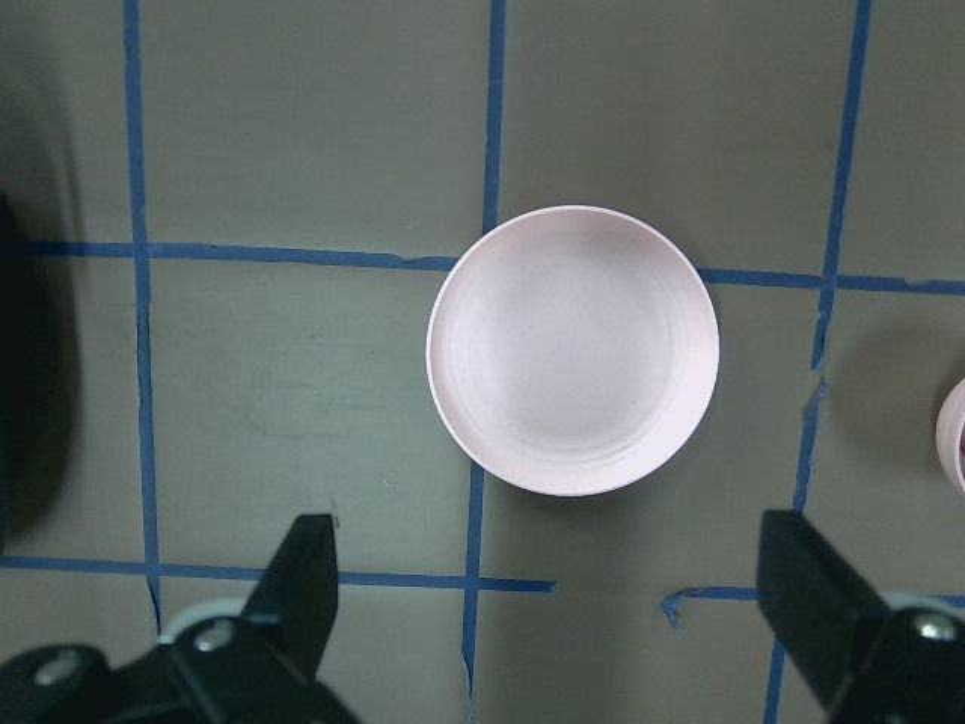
Query: Tell me how wide the bowl at x=575, y=346 is.
(A) 19.7 cm (B) 12.9 cm
Result: A
Query: How far from the camera would you say the bowl at x=575, y=346 is?
(A) 49.8 cm (B) 32.3 cm
Result: A
